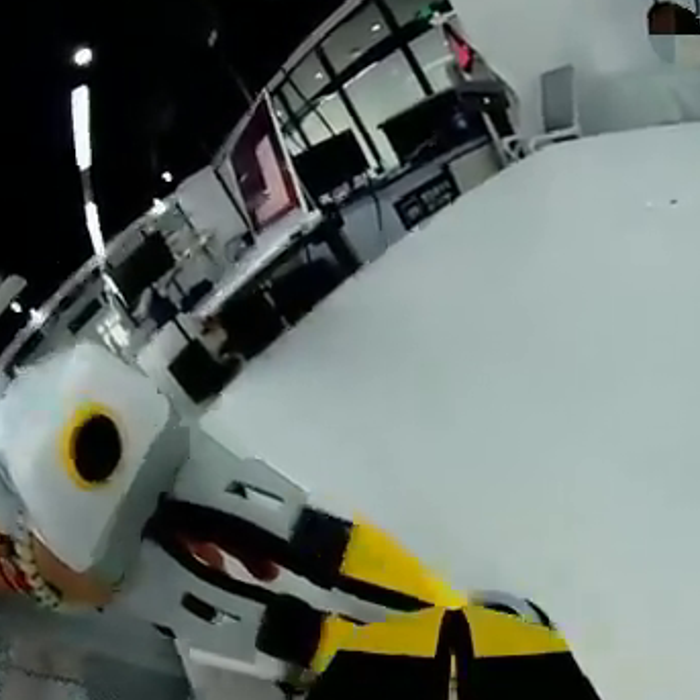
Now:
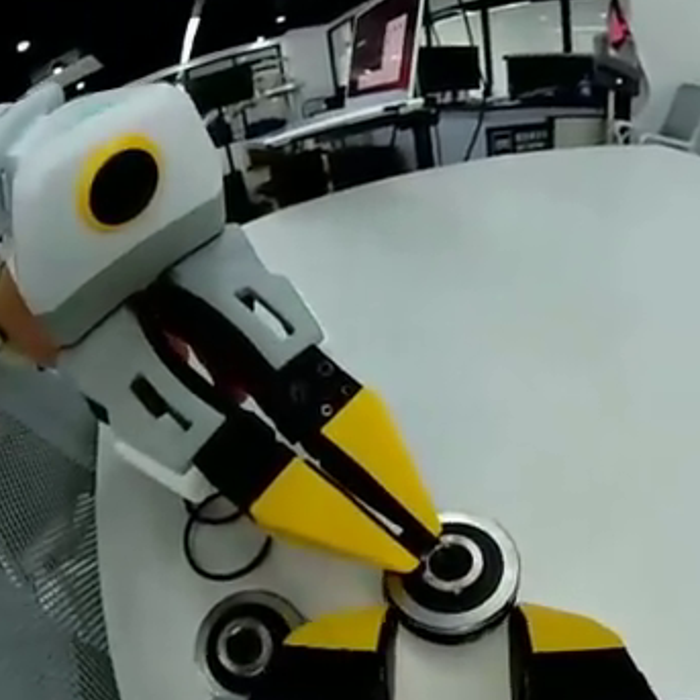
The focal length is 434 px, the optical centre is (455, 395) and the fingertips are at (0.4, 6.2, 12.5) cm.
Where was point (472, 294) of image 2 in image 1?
[430, 385]
